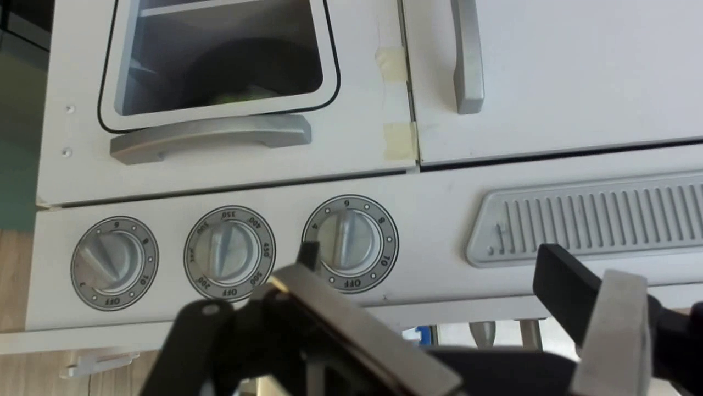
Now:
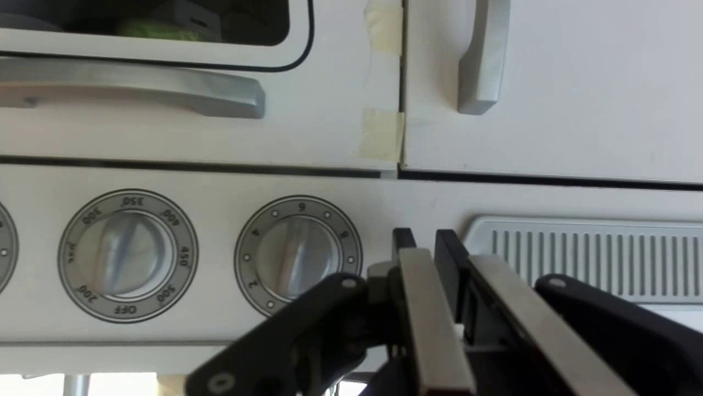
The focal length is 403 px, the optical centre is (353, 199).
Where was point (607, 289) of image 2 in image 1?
[620, 240]
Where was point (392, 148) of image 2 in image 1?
[409, 149]
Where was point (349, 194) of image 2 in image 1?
[381, 189]
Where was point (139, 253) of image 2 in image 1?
[235, 250]
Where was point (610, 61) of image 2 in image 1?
[584, 51]
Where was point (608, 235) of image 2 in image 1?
[613, 193]
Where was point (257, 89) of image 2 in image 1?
[304, 122]
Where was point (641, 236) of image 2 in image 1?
[646, 190]
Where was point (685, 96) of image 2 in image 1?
[662, 65]
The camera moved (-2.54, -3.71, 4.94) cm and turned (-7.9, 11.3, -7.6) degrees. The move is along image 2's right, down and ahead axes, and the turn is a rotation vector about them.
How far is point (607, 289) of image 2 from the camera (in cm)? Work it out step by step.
Match in image 1: (620, 240)
Lens distortion: small
With the camera's turn undone = (620, 240) rotated by (7.9, -11.3, 7.6) degrees = (513, 209)
Disparity in x = 513 - 607 = -94 px
Pixels from centre = 513 - 353 = 160 px
Depth = (focal length * move right - pixels from centre * move ahead) / disparity = (403 * (-2.54) - 160 * 4.94) / (-94) = (-1023.62 - 790.4) / (-94) = -1814.02 / (-94) = 19.3 cm
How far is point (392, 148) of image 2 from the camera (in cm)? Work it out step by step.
Match in image 1: (409, 149)
Lens distortion: small
With the camera's turn undone = (409, 149) rotated by (7.9, -11.3, 7.6) degrees = (340, 95)
Disparity in y = 95 - 148 = -53 px
Pixels from centre = 95 - 199 = -104 px
Depth = (focal length * move down - pixels from centre * move ahead) / disparity = (403 * (-3.71) - (-104) * 4.94) / (-53) = (-1495.13 - (-513.76)) / (-53) = -981.37 / (-53) = 18.5 cm
